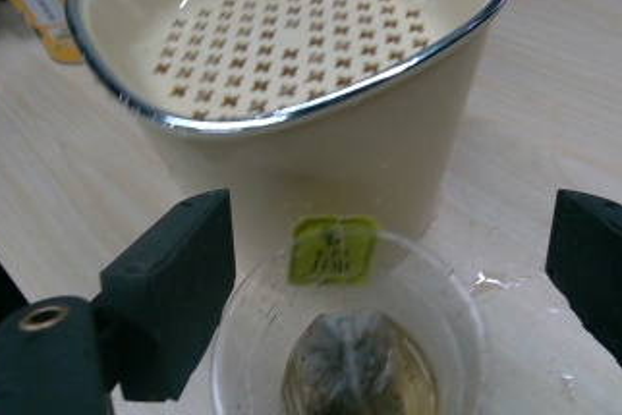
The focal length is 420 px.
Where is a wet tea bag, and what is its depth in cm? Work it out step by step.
Location: (354, 365)
Opposite edges: (288, 361), (400, 361)
Size in pixels = 400 - 288 = 112 px
Real size: about 3.9 cm
Depth = focal length * real size / size in pixels = 420 * 3.9 / 112 = 14.6 cm
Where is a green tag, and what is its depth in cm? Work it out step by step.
Location: (333, 248)
Opposite edges: (292, 250), (373, 250)
Size in pixels = 373 - 292 = 81 px
Real size: about 2.6 cm
Depth = focal length * real size / size in pixels = 420 * 2.6 / 81 = 13.5 cm
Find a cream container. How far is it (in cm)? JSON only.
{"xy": [331, 145], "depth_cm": 12.8}
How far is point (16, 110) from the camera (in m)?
0.319
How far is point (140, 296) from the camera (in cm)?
6.3
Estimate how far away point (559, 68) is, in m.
0.316
